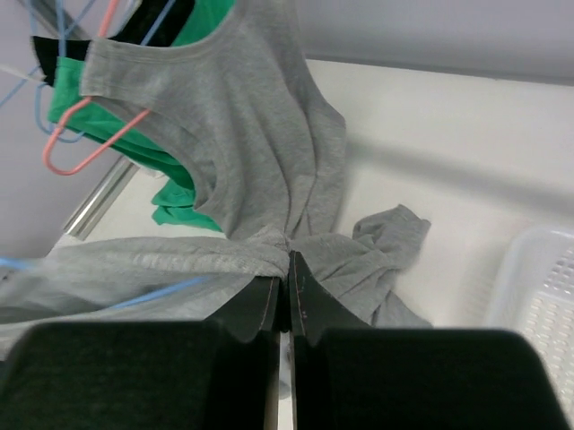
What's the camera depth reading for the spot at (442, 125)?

About 58.4cm

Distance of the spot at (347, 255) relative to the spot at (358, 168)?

About 18.5cm

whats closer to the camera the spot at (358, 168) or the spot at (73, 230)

The spot at (358, 168)

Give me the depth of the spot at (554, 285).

About 40.4cm

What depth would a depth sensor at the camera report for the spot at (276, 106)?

About 44.1cm

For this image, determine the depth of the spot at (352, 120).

About 64.8cm

